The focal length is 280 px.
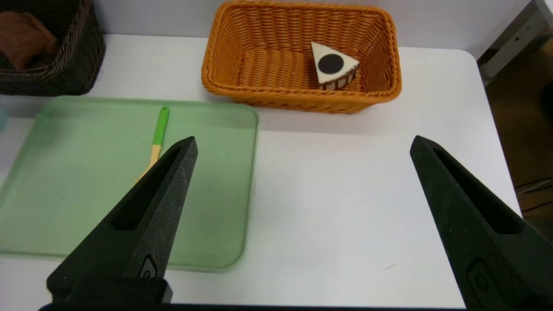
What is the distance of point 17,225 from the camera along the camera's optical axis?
406 mm

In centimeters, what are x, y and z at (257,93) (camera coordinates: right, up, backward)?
(-3.0, 9.2, -40.1)

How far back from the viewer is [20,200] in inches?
16.63

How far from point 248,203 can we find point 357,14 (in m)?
0.367

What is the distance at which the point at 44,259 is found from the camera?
38.6 cm

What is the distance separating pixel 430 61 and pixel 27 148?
737mm

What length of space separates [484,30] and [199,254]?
62.4 centimetres

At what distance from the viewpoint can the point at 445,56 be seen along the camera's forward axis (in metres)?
0.548

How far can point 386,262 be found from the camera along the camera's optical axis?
384mm

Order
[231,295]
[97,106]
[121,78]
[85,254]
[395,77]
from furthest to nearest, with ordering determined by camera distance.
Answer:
1. [121,78]
2. [97,106]
3. [395,77]
4. [231,295]
5. [85,254]

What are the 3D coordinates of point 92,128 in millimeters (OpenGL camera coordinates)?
(-319, 49, -476)

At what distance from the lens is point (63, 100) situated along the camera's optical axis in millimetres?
493

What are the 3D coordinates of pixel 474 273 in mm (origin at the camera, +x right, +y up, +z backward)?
(54, -32, -77)

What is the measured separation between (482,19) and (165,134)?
0.589m

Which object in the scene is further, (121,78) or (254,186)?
(121,78)

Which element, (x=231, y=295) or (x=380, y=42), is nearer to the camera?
(x=231, y=295)

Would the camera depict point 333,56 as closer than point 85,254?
No

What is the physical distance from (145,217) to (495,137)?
0.565 m

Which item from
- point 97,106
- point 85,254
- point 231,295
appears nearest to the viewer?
point 85,254

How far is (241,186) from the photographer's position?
0.431 meters

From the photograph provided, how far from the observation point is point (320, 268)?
382 millimetres

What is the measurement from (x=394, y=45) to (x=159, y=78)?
1.369ft

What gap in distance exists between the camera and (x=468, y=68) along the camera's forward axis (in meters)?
0.535
